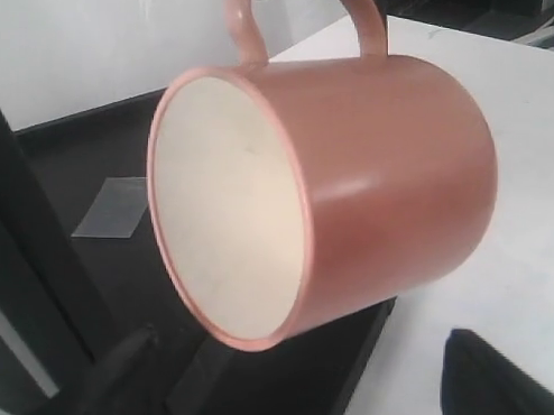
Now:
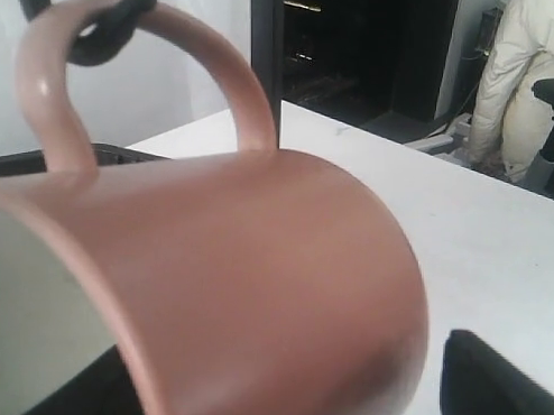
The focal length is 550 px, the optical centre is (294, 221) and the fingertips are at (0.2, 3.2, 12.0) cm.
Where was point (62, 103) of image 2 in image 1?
[250, 23]
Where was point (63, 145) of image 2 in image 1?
[249, 47]
